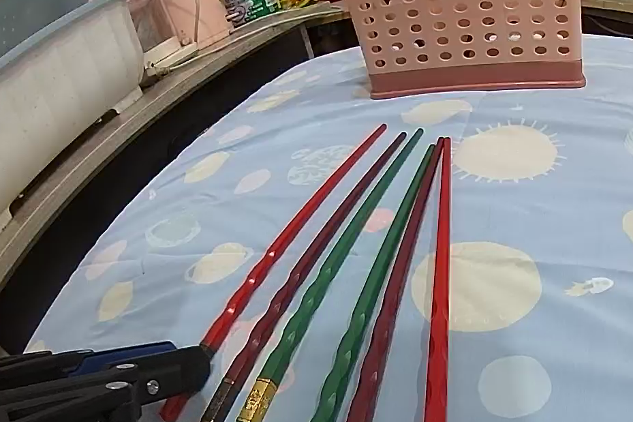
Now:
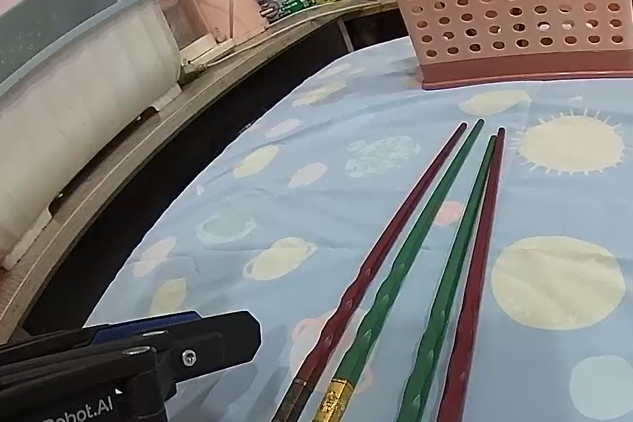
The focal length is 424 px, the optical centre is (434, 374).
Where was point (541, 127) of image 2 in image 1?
[477, 136]
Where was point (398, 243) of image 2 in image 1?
[328, 249]
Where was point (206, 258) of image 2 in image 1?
[152, 262]
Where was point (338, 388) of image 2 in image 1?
[261, 386]
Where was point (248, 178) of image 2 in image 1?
[197, 184]
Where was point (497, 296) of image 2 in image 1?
[416, 299]
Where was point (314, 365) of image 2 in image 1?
[242, 365]
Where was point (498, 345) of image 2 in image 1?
[412, 346]
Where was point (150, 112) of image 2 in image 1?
[111, 114]
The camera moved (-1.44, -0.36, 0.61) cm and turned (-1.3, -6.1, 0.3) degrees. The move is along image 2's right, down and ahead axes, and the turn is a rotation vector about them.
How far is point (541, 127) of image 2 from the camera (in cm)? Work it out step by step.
In image 1: (477, 136)
Lens distortion: too large to triangulate
Depth ≈ 22.3 cm
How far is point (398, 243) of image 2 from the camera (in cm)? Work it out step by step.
In image 1: (328, 249)
Lens distortion: too large to triangulate
Depth ≈ 19.4 cm
